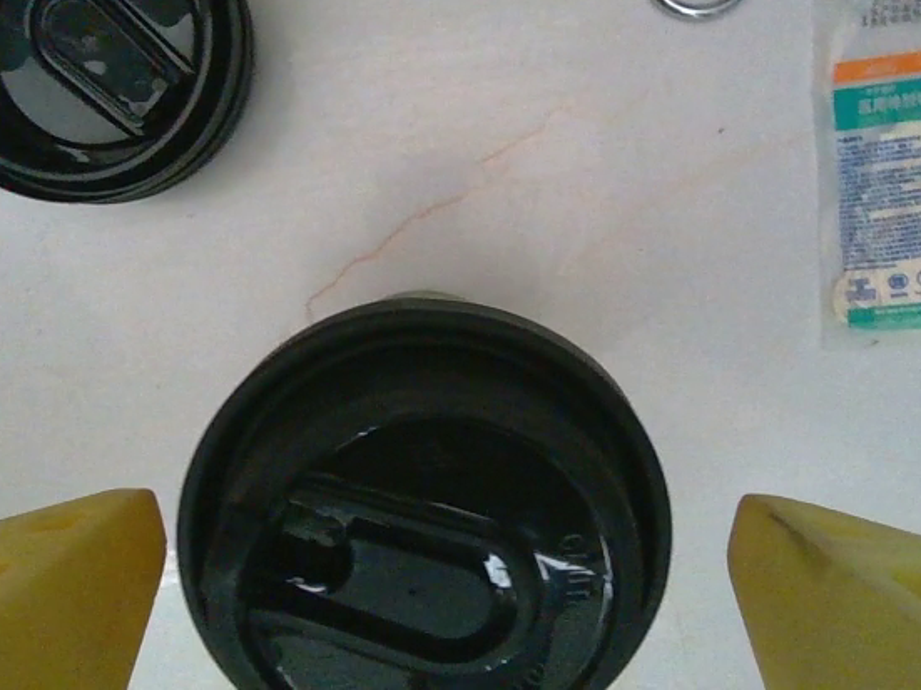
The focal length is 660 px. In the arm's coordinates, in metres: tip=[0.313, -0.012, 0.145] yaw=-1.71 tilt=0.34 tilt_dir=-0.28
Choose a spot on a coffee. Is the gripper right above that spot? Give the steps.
Coffee: pixel (423, 498)
Where the gripper would land: (447, 508)
Error right in the image ≈ -0.004 m
Error up in the image ≈ 0.001 m
Image right, in the arm's axes = (cos(yaw), sin(yaw)) = (cos(-1.71), sin(-1.71)) = (-0.139, -0.990)
Image up, in the arm's axes = (-sin(yaw), cos(yaw)) = (0.990, -0.139)
Move = error right × image right + error up × image up = -0.004 × (-0.139, -0.990) + 0.001 × (0.990, -0.139) = (0.002, 0.004) m
Goal = tip + move = (0.313, -0.012) + (0.002, 0.004) = (0.315, -0.008) m
Distance to move = √(0.002² + 0.004²) = 0.004 m
Lined up (within 0.02 m)? 0.004 < 0.02, so yes
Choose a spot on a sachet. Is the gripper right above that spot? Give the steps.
Sachet: pixel (903, 172)
Where the gripper would land: (447, 508)
Error right in the image ≈ 0.156 m
Error up in the image ≈ 0.058 m
Image right, in the arm's axes = (cos(yaw), sin(yaw)) = (cos(-1.71), sin(-1.71)) = (-0.139, -0.990)
Image up, in the arm's axes = (-sin(yaw), cos(yaw)) = (0.990, -0.139)
Move = error right × image right + error up × image up = 0.156 × (-0.139, -0.990) + 0.058 × (0.990, -0.139) = (0.036, -0.163) m
Goal = tip + move = (0.313, -0.012) + (0.036, -0.163) = (0.349, -0.175) m
Distance to move = √(0.036² + (-0.163)²) = 0.167 m
Lined up (within 0.02 m)? 0.167 ≥ 0.02, so no
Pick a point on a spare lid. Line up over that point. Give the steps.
Spare lid: pixel (76, 39)
Where the gripper would land: (447, 508)
Error right in the image ≈ -0.100 m
Error up in the image ≈ 0.091 m
Image right, in the arm's axes = (cos(yaw), sin(yaw)) = (cos(-1.71), sin(-1.71)) = (-0.139, -0.990)
Image up, in the arm's axes = (-sin(yaw), cos(yaw)) = (0.990, -0.139)
Move = error right × image right + error up × image up = -0.100 × (-0.139, -0.990) + 0.091 × (0.990, -0.139) = (0.104, 0.086) m
Goal = tip + move = (0.313, -0.012) + (0.104, 0.086) = (0.417, 0.074) m
Distance to move = √(0.104² + 0.086²) = 0.135 m
Already lined up (within 0.02 m)? 0.135 ≥ 0.02, so no
